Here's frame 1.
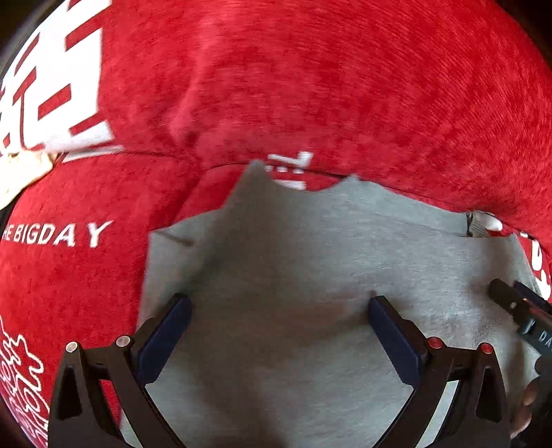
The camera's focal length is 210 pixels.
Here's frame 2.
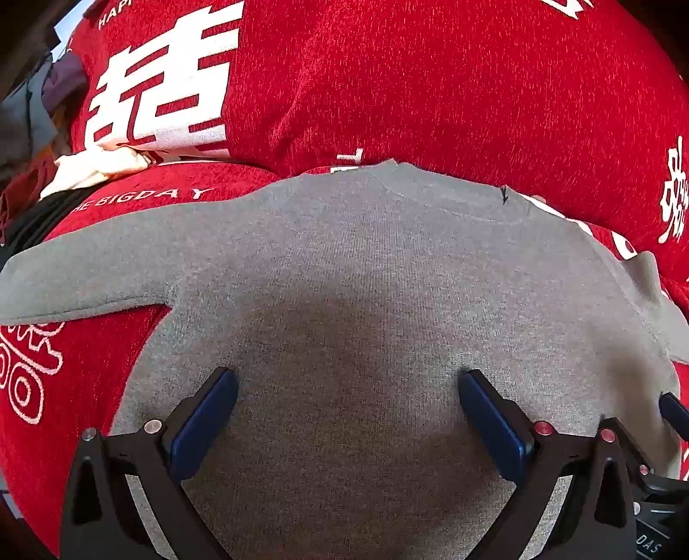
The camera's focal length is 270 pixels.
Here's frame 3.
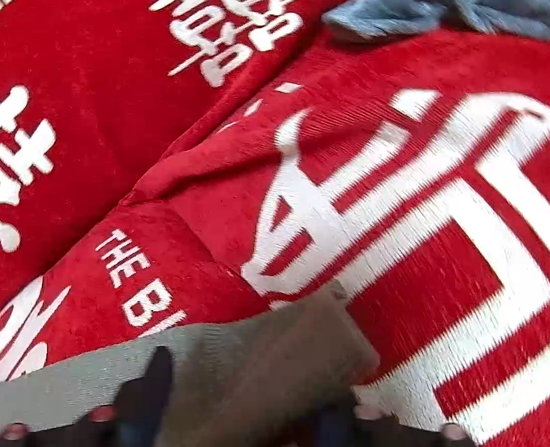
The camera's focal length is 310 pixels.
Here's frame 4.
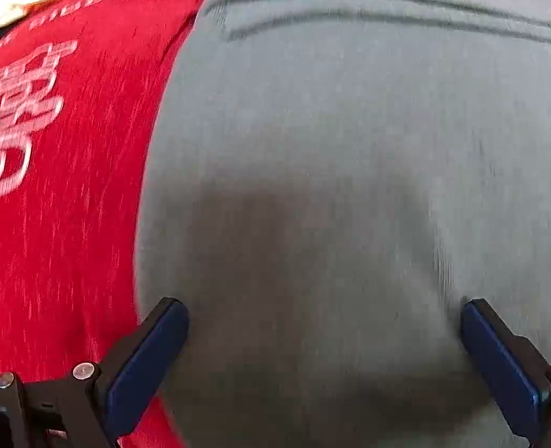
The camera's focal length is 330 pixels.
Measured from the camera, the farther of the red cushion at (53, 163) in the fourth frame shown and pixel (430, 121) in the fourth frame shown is the red cushion at (53, 163) in the fourth frame shown.
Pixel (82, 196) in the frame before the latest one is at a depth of 280 millimetres.
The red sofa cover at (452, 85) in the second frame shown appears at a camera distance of 178 millimetres.
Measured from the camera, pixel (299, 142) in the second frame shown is 265 millimetres away.
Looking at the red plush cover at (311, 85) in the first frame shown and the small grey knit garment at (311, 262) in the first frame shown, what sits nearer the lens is the red plush cover.
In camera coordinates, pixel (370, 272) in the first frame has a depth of 121 millimetres.
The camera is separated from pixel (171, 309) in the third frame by 173 millimetres.
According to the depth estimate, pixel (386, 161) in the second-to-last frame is 164 millimetres from the camera.
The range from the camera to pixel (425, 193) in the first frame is 132 millimetres.
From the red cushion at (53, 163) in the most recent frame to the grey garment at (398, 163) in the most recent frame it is 183 millimetres.
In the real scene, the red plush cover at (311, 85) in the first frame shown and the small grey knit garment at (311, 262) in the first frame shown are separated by 97 millimetres, point to point.
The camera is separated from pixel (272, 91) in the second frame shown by 215 millimetres.
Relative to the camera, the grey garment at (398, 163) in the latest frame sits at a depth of 126 millimetres.
